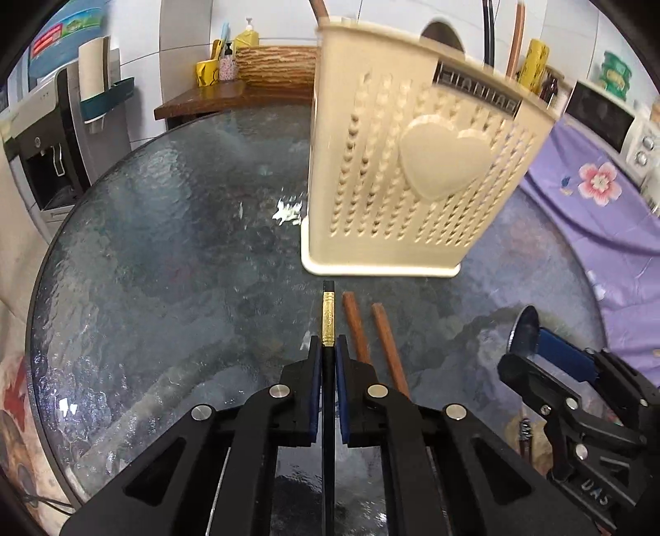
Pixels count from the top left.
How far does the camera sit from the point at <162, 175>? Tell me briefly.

24.3 cm or so.

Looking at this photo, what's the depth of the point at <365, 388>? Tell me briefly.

Roughly 8.4 cm.

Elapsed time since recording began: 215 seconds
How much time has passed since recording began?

215 seconds

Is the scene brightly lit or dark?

Bright

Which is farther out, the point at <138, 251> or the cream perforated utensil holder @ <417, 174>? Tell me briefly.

I'd go with the point at <138, 251>.

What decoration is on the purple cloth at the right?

The purple cloth has a pink flower on it.

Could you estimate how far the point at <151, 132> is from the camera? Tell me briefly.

The depth is 56.5 cm.

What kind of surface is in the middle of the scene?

It is a round, dark, shiny tabletop with a textured glass look.

